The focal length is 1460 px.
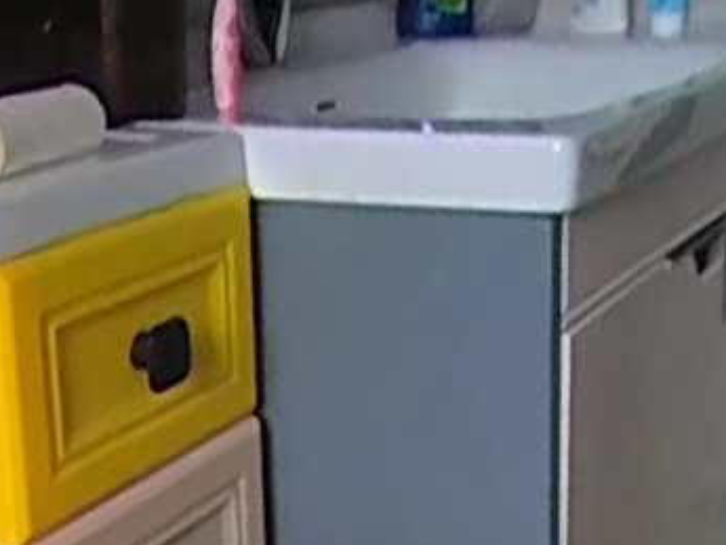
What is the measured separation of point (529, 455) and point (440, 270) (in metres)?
0.12

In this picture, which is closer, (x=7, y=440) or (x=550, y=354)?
(x=7, y=440)

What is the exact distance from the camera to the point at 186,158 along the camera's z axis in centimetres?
85.6

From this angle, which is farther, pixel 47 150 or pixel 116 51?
pixel 116 51

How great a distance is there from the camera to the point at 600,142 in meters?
1.29

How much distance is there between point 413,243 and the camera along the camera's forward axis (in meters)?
0.85

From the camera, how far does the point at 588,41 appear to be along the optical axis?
143.7cm

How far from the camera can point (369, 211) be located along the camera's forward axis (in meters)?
0.85

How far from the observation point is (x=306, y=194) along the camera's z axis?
864 millimetres

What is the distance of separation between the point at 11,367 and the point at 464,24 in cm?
88.2

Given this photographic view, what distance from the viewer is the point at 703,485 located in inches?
55.09

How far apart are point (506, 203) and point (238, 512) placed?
252 mm

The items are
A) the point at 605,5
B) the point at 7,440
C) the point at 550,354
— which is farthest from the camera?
the point at 605,5

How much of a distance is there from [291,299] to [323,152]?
0.10m

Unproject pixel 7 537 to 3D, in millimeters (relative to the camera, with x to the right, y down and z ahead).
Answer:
(-178, 133, 717)

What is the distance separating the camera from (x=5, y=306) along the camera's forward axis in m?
0.69

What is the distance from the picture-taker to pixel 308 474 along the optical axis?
91.8 cm

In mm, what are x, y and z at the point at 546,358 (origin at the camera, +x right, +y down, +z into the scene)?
(101, 48, 822)

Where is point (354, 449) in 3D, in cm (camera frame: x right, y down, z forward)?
(-0.5, 10.9, 90.3)

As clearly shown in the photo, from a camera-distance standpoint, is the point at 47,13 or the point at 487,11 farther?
the point at 487,11

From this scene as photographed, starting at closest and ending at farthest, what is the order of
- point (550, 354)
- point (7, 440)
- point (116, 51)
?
point (7, 440) → point (550, 354) → point (116, 51)

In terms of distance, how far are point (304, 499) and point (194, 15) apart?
0.31 m

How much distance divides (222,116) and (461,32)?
2.045 feet
